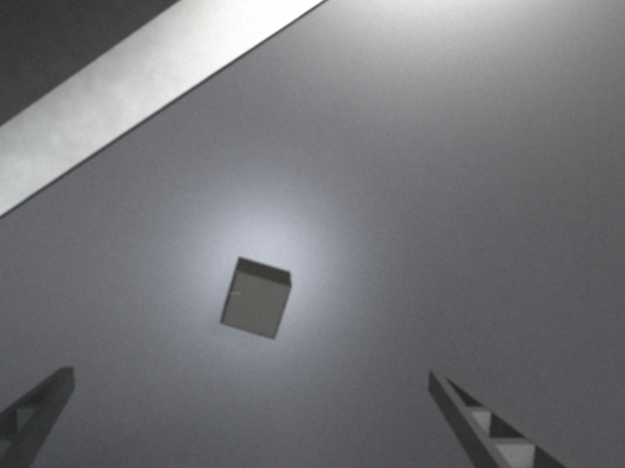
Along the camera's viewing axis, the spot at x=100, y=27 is 83.1 cm out.
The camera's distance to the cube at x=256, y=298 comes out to 27.1 cm.
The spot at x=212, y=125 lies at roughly 27.8 cm from the camera.
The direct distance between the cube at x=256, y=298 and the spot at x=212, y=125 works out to 8.5 cm.
